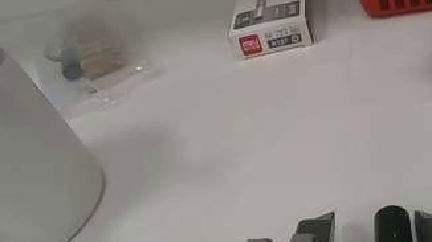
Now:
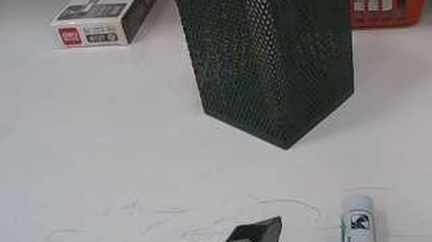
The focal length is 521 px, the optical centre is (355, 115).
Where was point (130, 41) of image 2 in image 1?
[314, 40]
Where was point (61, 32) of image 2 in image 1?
[241, 41]
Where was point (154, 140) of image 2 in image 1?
[416, 137]
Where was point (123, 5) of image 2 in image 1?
[298, 3]
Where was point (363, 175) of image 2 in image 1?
out of view
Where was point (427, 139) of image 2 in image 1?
out of view
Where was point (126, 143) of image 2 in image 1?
[386, 145]
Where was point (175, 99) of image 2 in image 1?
[409, 90]
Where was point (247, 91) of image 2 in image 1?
out of view
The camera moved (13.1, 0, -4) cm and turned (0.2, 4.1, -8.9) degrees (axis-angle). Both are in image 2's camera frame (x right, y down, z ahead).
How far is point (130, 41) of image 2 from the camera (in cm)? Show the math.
In image 1: (314, 40)
Lens distortion: small
With the camera's turn undone = (314, 40) rotated by (-0.2, -4.1, 8.9) degrees = (288, 33)
Shift in x = 288 - 130 = 158 px
Pixels from centre = 288 - 355 = -67 px
Depth = (focal length * move right - pixels from centre * move ahead) / shift = (521 * 13.1 - (-67) * (-4)) / 158 = (6825.1 - 268) / 158 = 6557.1 / 158 = 41.5 cm
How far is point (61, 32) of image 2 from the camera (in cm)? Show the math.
In image 1: (241, 41)
Lens distortion: small
With the camera's turn undone = (241, 41) rotated by (-0.2, -4.1, 8.9) degrees = (214, 22)
Shift in x = 214 - 61 = 153 px
Pixels from centre = 214 - 355 = -141 px
Depth = (focal length * move right - pixels from centre * move ahead) / shift = (521 * 13.1 - (-141) * (-4)) / 153 = (6825.1 - 564) / 153 = 6261.1 / 153 = 40.9 cm
